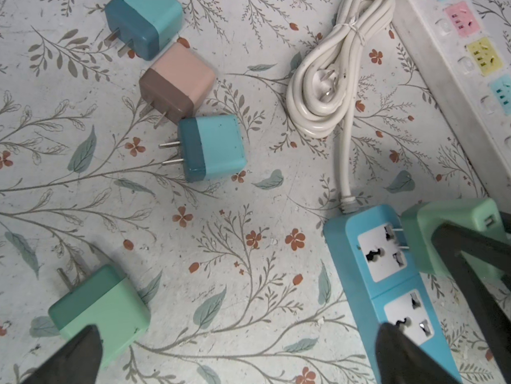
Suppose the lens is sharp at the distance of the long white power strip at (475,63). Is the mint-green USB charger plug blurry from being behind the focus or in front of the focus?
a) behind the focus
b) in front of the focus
b) in front of the focus
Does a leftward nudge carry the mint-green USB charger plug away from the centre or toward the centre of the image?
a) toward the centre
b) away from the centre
a) toward the centre
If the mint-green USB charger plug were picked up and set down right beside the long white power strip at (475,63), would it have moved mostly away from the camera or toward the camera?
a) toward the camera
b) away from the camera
b) away from the camera
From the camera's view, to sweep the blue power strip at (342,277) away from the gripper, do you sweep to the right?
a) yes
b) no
a) yes
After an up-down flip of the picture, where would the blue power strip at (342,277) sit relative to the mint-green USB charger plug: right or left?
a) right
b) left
b) left
